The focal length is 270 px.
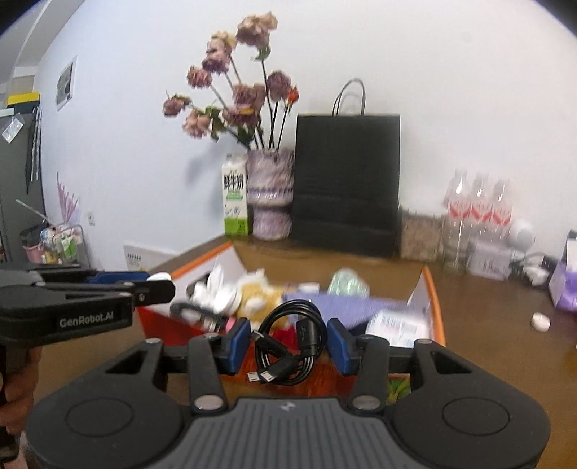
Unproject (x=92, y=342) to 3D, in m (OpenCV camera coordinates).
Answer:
(-0.284, 0.118, 0.298)

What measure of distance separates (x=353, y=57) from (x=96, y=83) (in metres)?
1.42

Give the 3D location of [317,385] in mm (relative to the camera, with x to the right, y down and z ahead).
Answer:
(24, 108, 214)

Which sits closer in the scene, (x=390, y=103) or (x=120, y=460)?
(x=120, y=460)

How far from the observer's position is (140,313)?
0.903 ft

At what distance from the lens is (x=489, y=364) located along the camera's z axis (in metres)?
0.25

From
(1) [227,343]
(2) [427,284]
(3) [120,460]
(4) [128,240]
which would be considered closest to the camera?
(3) [120,460]

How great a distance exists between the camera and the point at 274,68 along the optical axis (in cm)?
64.4

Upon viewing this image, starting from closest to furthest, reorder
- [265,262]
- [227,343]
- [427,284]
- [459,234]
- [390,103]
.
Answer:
[227,343], [427,284], [265,262], [459,234], [390,103]

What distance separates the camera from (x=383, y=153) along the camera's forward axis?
20.65 inches

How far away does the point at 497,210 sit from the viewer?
1.658ft

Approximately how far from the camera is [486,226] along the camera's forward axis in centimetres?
52.0

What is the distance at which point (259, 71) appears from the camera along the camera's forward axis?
666 mm

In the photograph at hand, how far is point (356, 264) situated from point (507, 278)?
40.6cm

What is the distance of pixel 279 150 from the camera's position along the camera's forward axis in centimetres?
62.6

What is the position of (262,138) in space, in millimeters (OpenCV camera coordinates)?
(-66, -301, 614)

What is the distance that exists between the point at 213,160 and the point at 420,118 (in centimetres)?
65.6

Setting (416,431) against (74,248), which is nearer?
(416,431)

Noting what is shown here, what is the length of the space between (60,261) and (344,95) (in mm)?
1803

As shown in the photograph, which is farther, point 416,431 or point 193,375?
point 193,375

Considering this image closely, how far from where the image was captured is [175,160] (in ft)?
2.97

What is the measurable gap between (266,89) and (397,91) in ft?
1.09

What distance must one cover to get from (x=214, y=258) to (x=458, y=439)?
41.8 centimetres
